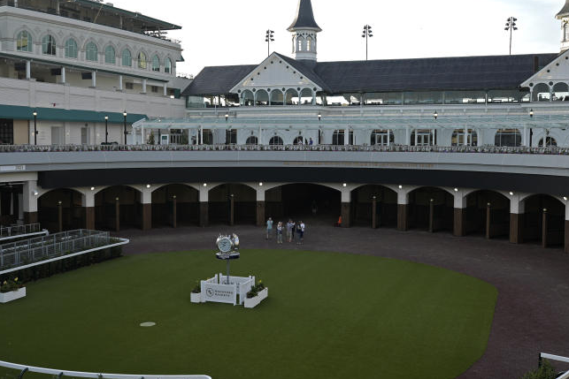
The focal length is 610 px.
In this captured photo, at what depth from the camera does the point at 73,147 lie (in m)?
44.2

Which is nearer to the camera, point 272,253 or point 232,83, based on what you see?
point 272,253

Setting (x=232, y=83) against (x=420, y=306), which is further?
(x=232, y=83)

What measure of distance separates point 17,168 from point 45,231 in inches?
235

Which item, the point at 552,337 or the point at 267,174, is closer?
the point at 552,337

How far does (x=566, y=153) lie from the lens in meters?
36.6

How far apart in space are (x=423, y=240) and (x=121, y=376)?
30.3 m

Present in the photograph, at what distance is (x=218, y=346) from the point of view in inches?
818

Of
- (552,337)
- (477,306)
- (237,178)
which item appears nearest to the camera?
(552,337)

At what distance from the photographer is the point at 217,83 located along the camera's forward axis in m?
71.6

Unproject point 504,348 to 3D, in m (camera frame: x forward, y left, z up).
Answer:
(20.55, -7.41, -5.35)

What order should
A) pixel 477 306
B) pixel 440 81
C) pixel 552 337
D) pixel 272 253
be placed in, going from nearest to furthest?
pixel 552 337 < pixel 477 306 < pixel 272 253 < pixel 440 81

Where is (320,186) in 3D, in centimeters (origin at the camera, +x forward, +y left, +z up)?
(5930, -354, 27)

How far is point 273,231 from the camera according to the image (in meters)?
45.8

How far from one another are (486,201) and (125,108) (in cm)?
3637

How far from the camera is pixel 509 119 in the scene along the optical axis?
147 feet

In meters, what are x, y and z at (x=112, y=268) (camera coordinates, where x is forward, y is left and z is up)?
(33.18, 9.36, -4.29)

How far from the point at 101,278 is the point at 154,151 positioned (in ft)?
58.6

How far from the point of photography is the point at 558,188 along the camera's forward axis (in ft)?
122

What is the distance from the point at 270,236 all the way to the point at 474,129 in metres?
20.6

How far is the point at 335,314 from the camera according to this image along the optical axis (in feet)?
80.6

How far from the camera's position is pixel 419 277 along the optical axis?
30956 millimetres

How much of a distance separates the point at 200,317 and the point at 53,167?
23.4 metres
